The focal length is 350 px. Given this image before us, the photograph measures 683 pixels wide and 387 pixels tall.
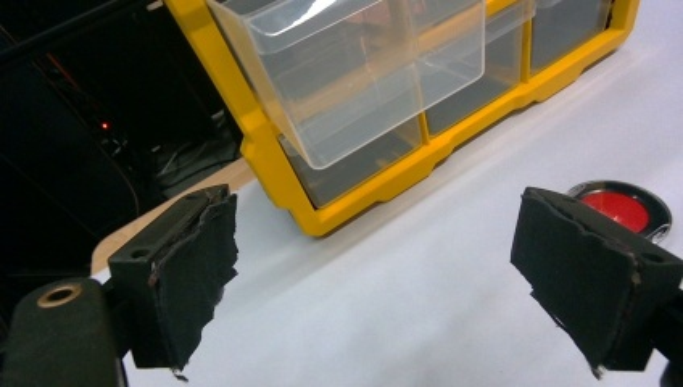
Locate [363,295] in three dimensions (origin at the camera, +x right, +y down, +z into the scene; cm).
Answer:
(1.6, 7.5, 25.8)

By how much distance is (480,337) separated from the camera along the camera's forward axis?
21.3 cm

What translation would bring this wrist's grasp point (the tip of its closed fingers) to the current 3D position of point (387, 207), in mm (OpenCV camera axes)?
(31, 4, 199)

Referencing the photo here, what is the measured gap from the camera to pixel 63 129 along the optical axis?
3.661ft

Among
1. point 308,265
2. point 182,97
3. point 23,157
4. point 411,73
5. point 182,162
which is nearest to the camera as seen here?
point 411,73

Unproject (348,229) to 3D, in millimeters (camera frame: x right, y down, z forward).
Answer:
(6, 31, 307)

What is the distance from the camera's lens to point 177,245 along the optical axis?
72mm

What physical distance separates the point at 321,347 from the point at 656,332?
20.6 cm

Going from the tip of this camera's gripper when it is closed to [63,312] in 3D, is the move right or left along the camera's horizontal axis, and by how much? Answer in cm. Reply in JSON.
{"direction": "left", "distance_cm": 5.6}

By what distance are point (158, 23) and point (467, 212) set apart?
152.1 centimetres

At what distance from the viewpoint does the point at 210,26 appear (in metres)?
0.189

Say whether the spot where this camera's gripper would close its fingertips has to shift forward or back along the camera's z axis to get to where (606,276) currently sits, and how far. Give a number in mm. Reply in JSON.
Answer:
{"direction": "back", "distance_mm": 47}

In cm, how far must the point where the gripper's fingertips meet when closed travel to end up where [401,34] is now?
11.0

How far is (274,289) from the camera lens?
287 mm

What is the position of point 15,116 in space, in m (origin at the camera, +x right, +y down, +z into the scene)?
(-0.921, -0.217, 0.981)

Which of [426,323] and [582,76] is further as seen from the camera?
[582,76]

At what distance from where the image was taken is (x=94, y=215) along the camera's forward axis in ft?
3.675

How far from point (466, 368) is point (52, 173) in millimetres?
1255

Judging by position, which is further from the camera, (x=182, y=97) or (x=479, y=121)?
(x=182, y=97)

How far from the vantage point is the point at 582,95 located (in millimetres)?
336

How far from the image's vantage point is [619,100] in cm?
31.7

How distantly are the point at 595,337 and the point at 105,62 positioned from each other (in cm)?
181.0

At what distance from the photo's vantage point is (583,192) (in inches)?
9.87

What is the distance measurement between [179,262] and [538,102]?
0.374 meters

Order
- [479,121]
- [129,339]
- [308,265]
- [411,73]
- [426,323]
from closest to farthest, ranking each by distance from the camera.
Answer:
[129,339], [411,73], [426,323], [308,265], [479,121]

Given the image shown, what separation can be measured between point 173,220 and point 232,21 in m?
0.122
